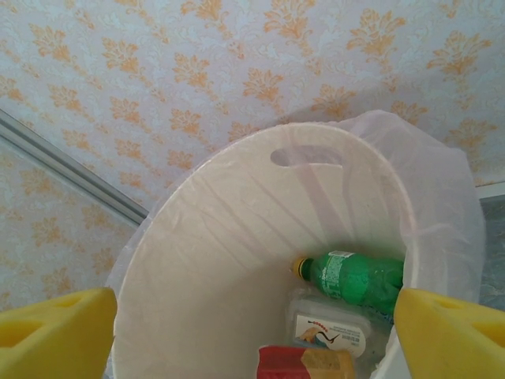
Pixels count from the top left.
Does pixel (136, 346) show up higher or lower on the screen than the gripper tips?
lower
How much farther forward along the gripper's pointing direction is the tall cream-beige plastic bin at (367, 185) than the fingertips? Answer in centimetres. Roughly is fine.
roughly 19 centimetres
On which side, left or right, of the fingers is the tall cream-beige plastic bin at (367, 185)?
right
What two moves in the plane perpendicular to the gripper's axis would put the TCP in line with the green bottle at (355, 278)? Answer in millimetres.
113 millimetres right / 174 millimetres down
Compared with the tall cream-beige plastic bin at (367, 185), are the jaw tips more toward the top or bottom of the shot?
bottom
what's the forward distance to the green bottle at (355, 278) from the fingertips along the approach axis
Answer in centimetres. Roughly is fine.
roughly 20 centimetres
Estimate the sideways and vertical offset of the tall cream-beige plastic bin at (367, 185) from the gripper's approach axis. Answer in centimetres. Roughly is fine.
10 centimetres right / 5 centimetres down
